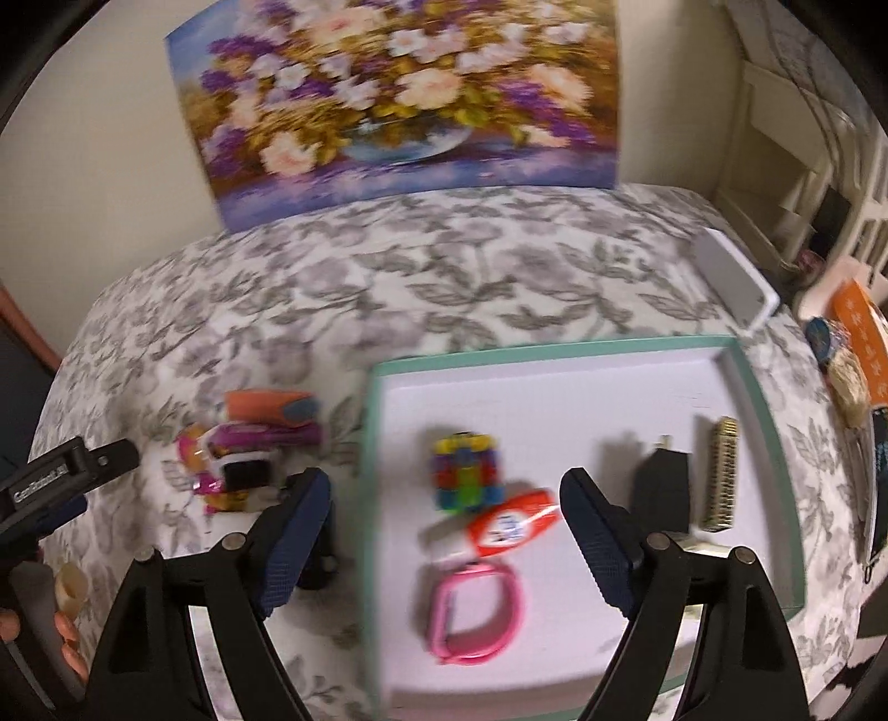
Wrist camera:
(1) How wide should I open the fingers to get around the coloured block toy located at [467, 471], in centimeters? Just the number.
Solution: 3.4
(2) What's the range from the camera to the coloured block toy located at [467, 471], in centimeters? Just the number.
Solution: 17.1
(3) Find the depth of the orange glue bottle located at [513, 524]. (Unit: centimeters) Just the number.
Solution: 16.7
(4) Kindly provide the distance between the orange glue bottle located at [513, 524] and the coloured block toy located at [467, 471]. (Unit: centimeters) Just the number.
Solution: 3.9
